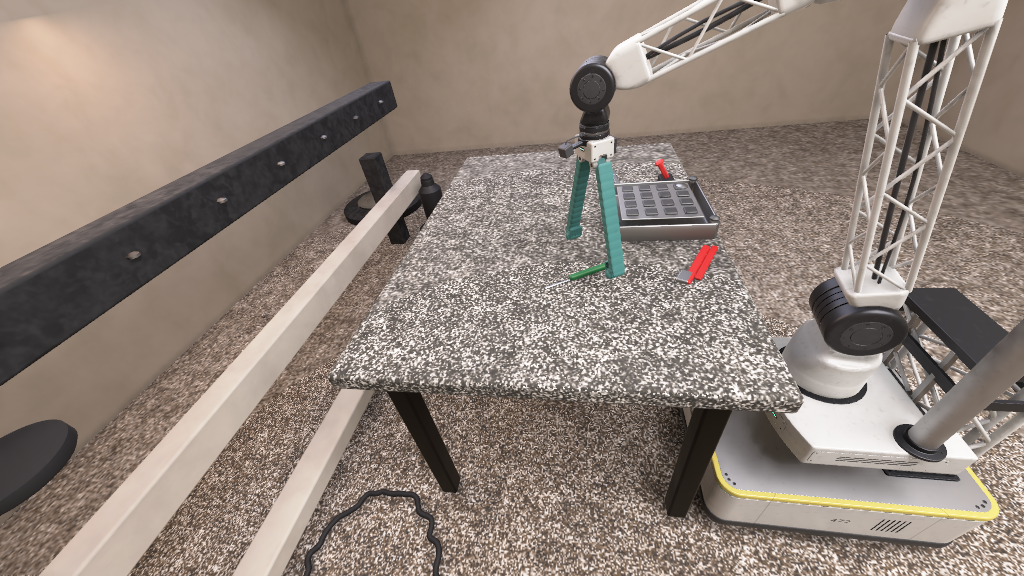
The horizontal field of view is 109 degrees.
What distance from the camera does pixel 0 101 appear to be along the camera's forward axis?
1.518 metres

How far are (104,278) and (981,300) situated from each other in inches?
137.75

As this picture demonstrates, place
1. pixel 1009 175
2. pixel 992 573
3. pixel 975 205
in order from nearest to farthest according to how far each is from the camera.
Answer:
pixel 992 573
pixel 975 205
pixel 1009 175

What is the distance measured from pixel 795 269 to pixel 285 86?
151.52 inches

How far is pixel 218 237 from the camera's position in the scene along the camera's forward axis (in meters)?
2.422

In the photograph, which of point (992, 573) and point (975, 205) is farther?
point (975, 205)

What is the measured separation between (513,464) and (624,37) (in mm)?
3875

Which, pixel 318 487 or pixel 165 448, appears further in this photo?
pixel 318 487

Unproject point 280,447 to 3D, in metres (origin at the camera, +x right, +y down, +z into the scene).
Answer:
(-1.022, 0.704, 1.634)

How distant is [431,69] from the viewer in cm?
395.7

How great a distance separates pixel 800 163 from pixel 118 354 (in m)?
4.809

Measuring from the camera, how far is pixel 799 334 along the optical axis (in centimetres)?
101.6

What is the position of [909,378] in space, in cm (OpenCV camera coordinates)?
(163.1, 37.1, 151.9)

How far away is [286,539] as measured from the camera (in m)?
1.225

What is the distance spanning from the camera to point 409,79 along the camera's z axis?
4.053m

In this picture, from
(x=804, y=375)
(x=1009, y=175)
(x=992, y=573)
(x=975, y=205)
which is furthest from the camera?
(x=1009, y=175)

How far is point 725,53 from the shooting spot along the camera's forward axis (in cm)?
350.1

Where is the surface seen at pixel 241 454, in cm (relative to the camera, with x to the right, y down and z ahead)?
(-119.3, 73.4, 163.2)

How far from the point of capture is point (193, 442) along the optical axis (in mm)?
1209

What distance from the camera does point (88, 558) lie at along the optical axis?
956mm

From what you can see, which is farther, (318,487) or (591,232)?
(318,487)

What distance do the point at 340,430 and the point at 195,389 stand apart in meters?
1.083

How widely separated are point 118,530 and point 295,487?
17.63 inches
